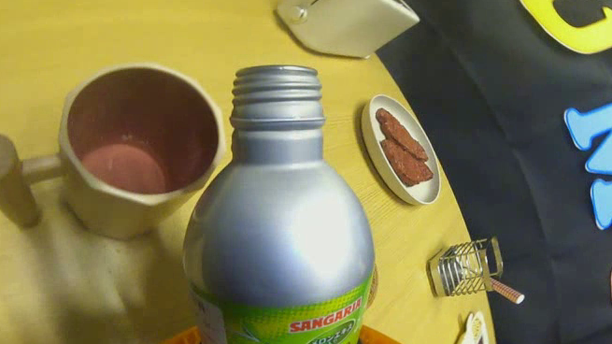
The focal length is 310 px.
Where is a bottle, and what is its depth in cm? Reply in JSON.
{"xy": [279, 267], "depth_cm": 7.6}
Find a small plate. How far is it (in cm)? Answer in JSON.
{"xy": [420, 194], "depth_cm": 44.4}
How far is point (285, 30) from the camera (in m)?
0.43
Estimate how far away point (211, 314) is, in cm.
8.7
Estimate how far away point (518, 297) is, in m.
0.28
